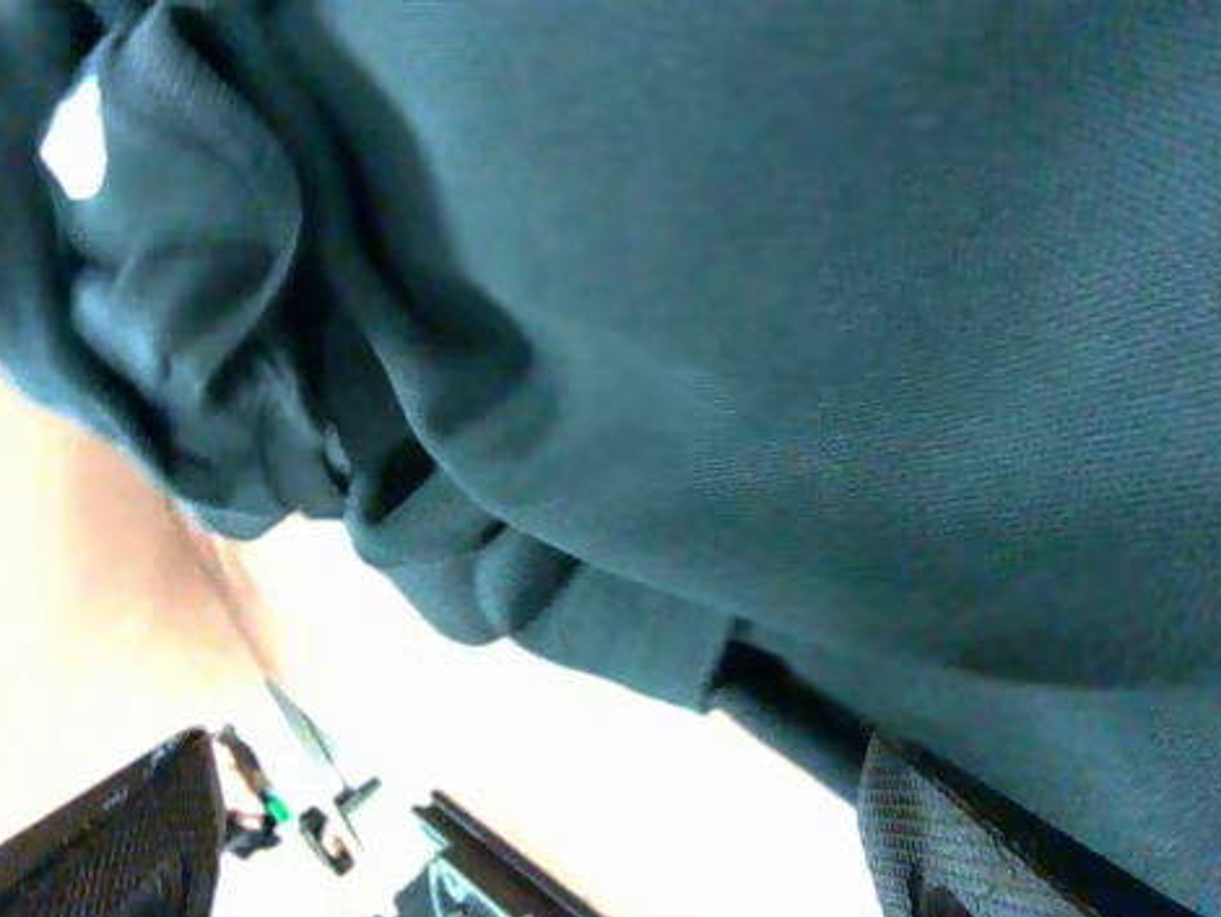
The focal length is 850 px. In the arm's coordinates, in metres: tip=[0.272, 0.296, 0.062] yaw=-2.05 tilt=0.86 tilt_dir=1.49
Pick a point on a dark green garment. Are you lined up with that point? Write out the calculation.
Dark green garment: pixel (416, 310)
Where the gripper would land, going straight down: (838, 532)
Error right in the picture ~ -0.084 m
Error up in the picture ~ 0.007 m
Picture right, in the arm's axes = (cos(yaw), sin(yaw)) = (cos(-2.05), sin(-2.05)) = (-0.461, -0.887)
Picture up, in the arm's axes = (-sin(yaw), cos(yaw)) = (0.887, -0.461)
Move = error right * picture right + error up * picture up = -0.084 * (-0.461, -0.887) + 0.007 * (0.887, -0.461) = (0.045, 0.071) m
Goal = tip + move = (0.272, 0.296) + (0.045, 0.071) = (0.317, 0.367) m
Distance to move = sqrt(0.045**2 + 0.071**2) = 0.084 m
Lined up (within 0.02 m)? 0.084 >= 0.02, so no
